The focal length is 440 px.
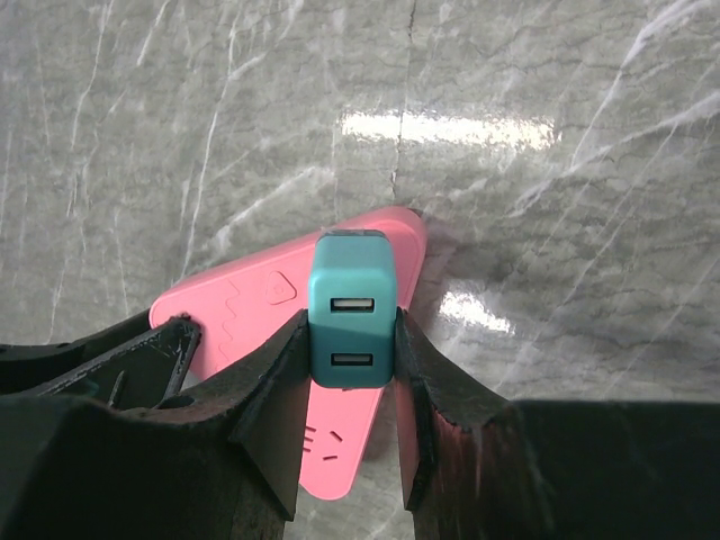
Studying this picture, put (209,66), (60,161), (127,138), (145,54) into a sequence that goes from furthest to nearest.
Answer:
(60,161) → (127,138) → (145,54) → (209,66)

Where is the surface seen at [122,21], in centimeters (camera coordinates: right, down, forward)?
(-16.2, -16.2, 28.8)

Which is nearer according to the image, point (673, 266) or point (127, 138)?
point (673, 266)

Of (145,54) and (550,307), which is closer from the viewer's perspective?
(550,307)

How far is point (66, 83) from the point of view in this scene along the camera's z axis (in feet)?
1.080

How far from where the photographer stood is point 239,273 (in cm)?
19.4

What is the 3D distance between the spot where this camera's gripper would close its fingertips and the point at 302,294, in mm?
46

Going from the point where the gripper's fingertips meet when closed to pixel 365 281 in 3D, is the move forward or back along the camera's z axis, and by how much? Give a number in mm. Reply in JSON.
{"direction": "back", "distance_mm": 25}

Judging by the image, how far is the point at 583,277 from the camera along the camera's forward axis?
0.587 feet

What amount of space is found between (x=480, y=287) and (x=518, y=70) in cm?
9.2

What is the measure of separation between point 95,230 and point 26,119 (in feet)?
0.398

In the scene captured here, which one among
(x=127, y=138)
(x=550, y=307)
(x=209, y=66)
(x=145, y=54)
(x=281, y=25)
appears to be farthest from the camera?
(x=127, y=138)

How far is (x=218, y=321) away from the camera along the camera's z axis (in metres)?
0.206

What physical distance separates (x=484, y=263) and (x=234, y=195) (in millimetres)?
153

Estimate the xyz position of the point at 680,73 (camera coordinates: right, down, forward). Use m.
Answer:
(0.109, -0.068, 0.153)

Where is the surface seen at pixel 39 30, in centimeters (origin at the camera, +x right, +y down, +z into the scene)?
(-25.1, -18.1, 33.5)

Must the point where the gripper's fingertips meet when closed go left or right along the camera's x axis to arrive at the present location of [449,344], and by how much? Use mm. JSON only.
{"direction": "right", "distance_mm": 44}

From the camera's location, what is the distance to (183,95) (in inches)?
10.69

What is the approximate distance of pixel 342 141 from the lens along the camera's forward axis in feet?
0.731

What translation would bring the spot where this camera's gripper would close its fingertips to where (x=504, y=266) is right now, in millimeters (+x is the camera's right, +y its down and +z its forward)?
(65, -19, 44)

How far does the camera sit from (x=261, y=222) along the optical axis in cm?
25.7

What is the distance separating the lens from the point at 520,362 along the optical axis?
197 millimetres

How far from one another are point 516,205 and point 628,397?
0.296ft

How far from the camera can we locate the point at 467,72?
0.188m

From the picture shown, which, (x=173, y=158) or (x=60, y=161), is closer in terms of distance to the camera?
(x=173, y=158)

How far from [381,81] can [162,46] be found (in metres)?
0.159

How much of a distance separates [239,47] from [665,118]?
0.691 ft
